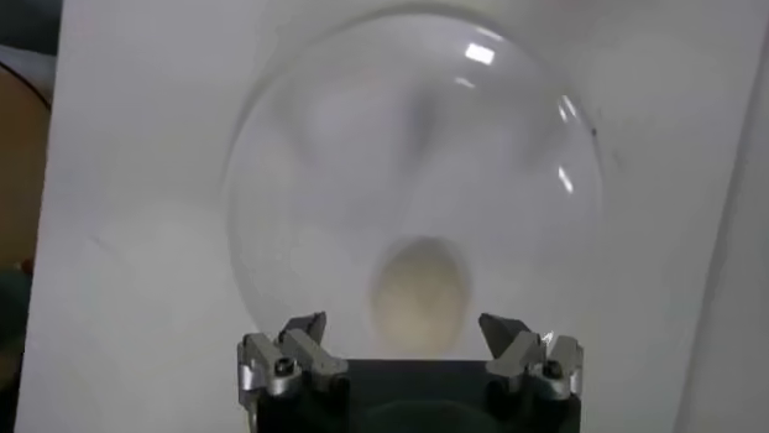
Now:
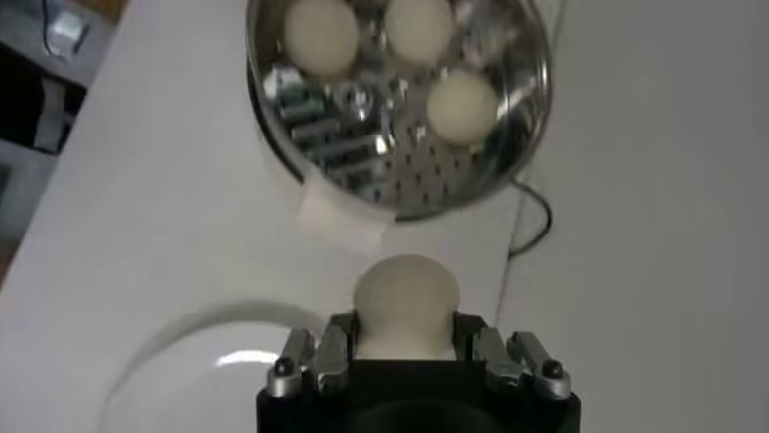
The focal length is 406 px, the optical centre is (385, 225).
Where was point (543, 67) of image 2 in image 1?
out of view
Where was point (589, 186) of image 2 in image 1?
out of view
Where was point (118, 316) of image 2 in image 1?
[223, 30]
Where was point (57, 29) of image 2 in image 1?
out of view
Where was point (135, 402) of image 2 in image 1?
[269, 148]
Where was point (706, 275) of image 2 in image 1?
out of view
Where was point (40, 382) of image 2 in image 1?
[144, 126]
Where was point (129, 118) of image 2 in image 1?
out of view
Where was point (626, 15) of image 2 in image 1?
out of view
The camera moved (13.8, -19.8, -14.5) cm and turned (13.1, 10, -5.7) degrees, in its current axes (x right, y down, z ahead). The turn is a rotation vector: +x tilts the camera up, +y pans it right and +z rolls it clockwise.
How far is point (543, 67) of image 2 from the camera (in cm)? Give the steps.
Same point in image 1: out of view, so can't triangulate
Depth ≈ 40.4 cm
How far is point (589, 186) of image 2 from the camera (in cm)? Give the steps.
Same point in image 1: out of view, so can't triangulate
Depth ≈ 67.7 cm
